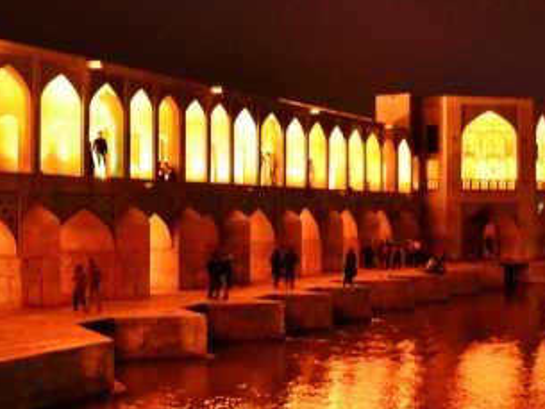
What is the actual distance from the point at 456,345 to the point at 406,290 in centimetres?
596

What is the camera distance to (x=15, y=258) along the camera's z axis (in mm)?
16438

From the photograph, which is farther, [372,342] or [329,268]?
[329,268]

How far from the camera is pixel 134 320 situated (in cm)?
1549

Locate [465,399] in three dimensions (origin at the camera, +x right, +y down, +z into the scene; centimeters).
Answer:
(249, 253, 1327)

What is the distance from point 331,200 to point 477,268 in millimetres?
4992

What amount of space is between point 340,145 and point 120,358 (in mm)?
15786

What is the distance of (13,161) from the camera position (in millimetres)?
17873

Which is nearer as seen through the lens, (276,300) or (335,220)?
(276,300)

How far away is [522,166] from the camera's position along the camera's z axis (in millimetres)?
35079

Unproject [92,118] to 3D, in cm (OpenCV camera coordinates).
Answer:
(-351, -167, 1925)

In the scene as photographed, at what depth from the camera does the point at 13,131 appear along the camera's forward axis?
17755 millimetres

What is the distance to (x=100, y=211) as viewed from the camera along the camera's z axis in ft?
60.1

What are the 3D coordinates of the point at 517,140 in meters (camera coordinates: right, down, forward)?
(8.40, -2.22, 35.45)

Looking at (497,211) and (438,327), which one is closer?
(438,327)

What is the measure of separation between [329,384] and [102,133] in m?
7.52

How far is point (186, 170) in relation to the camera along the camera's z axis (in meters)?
22.2

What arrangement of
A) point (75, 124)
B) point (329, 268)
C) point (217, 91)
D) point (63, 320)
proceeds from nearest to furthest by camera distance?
1. point (63, 320)
2. point (75, 124)
3. point (217, 91)
4. point (329, 268)

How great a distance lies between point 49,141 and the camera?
751 inches

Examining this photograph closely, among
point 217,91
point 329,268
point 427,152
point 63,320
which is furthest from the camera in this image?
point 427,152

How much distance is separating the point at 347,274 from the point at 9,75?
29.4 ft

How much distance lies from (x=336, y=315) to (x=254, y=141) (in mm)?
5398

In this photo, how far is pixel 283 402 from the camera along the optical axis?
12602 mm
